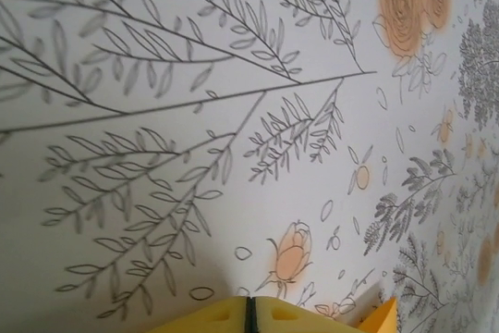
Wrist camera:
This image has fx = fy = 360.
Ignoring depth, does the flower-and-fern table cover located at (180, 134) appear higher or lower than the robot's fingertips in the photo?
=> Higher.
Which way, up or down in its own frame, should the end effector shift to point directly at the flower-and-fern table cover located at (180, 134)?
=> up
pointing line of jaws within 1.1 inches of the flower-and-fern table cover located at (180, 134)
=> No.
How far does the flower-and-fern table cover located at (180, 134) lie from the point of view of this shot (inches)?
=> 3.2
